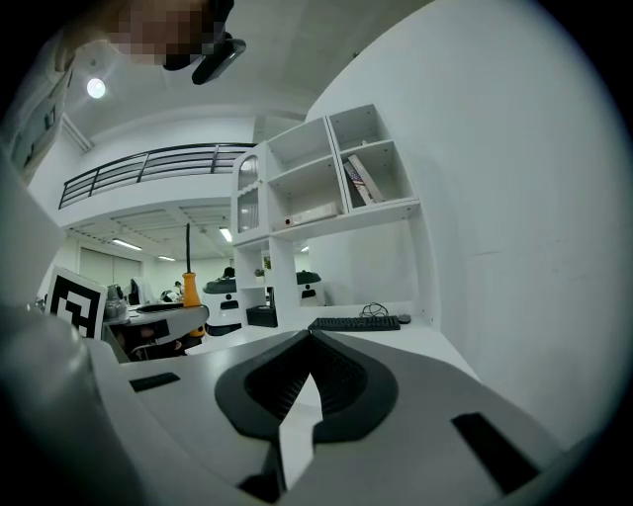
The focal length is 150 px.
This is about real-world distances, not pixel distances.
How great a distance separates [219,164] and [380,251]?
256.7 centimetres

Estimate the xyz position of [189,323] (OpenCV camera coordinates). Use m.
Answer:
(-0.143, 0.078, 0.129)

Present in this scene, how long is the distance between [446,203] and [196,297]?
905 mm

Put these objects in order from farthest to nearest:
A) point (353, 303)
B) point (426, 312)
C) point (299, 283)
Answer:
1. point (299, 283)
2. point (353, 303)
3. point (426, 312)

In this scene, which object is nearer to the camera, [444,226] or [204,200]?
[444,226]

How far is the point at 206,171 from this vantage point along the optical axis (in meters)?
1.784

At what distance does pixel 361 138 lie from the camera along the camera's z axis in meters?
0.775

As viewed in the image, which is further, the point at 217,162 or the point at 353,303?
the point at 217,162

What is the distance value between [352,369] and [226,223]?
10.907 feet

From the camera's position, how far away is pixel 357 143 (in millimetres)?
784

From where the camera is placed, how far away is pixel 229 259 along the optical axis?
4.072 meters

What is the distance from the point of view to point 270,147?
31.33 inches

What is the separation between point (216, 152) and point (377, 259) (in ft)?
9.106

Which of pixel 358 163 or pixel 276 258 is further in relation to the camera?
pixel 276 258

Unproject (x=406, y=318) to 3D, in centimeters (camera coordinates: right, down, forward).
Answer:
(40.7, 29.3, 59.2)

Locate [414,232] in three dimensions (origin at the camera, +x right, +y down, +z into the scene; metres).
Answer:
(0.452, -0.100, 0.613)

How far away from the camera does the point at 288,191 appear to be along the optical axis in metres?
0.845

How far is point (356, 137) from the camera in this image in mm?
777

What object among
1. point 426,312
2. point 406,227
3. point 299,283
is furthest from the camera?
point 299,283

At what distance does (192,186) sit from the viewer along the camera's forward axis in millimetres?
1529

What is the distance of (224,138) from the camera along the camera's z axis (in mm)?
2015

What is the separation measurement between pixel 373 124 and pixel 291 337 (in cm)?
104.7

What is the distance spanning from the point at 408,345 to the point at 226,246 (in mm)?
4325
